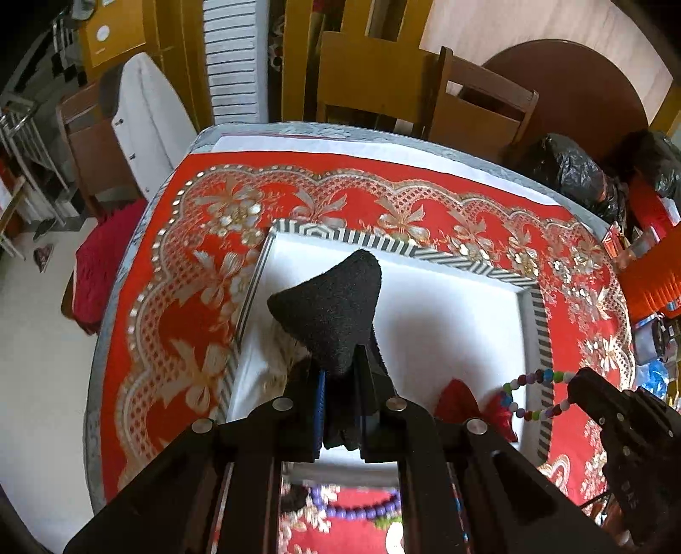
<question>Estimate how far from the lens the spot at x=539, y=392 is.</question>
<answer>22.1 centimetres</answer>
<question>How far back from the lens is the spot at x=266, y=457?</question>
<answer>5.5 centimetres</answer>
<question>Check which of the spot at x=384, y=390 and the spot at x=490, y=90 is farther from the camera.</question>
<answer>the spot at x=490, y=90</answer>
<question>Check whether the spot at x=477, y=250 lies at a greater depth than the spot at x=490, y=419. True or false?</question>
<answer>true</answer>
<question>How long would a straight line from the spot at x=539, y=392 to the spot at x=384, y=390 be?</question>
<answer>26.7 centimetres</answer>
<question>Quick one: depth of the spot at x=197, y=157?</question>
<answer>33.9 centimetres</answer>
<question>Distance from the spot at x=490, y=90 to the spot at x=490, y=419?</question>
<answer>87.6 centimetres</answer>
